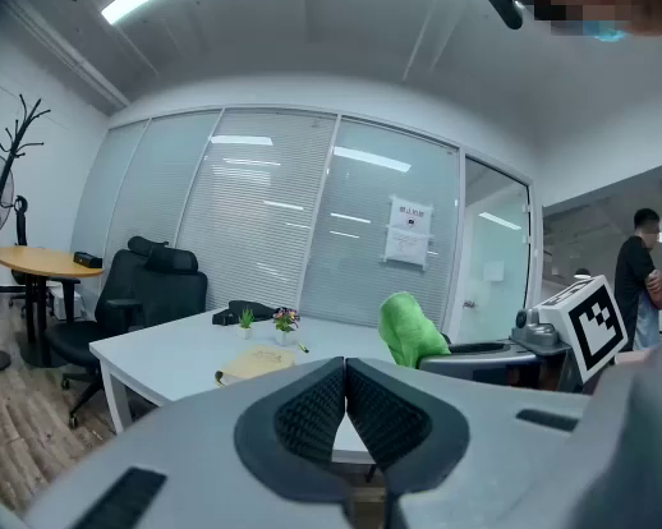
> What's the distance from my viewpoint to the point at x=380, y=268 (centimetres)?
130.5 cm
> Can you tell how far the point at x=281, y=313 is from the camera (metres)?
0.759 m
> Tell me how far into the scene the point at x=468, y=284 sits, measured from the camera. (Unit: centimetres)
134.2 cm
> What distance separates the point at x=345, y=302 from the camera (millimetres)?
1297 mm
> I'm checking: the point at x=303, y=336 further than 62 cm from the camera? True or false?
true
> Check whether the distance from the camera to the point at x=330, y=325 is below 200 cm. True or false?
true
